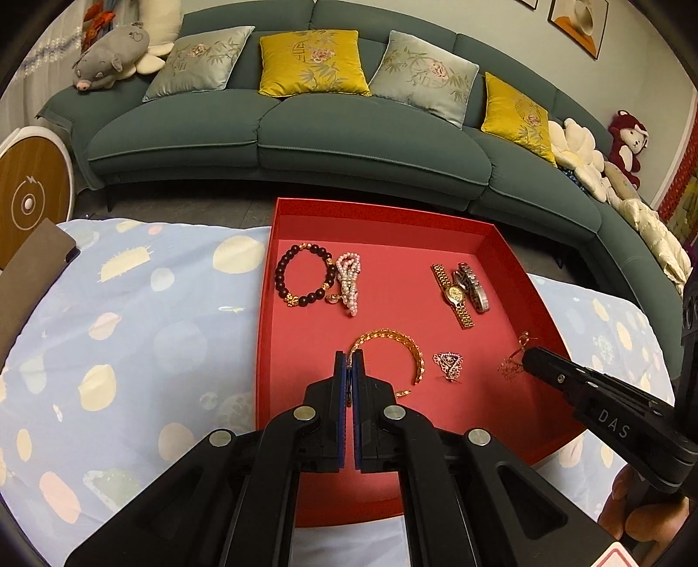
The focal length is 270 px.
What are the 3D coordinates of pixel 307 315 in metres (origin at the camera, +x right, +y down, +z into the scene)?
(-0.034, 0.018, 0.213)

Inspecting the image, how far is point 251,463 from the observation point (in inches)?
2.49

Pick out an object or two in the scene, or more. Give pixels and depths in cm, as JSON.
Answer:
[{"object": "flower-cluster earring", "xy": [513, 367], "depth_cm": 21.6}, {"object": "like earring", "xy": [449, 363], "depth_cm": 20.6}, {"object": "red tray", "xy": [515, 262], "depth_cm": 24.3}]

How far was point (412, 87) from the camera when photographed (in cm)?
81.8

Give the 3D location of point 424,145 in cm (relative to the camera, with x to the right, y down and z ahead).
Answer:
(20.9, -42.0, 66.8)

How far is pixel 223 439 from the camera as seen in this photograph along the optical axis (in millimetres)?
64

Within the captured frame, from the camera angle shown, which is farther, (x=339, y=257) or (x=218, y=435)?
(x=339, y=257)

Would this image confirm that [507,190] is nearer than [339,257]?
No

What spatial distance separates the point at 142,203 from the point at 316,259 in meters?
1.082

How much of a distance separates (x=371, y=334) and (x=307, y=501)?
132 mm

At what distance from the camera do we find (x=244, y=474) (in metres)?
0.062

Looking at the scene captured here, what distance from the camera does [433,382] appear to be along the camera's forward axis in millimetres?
196

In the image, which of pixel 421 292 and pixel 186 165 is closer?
pixel 421 292

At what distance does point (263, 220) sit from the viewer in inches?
34.71

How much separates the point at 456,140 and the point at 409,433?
2.923ft

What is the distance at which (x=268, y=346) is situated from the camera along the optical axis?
0.176 m

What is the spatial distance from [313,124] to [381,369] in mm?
679

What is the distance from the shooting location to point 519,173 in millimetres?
720
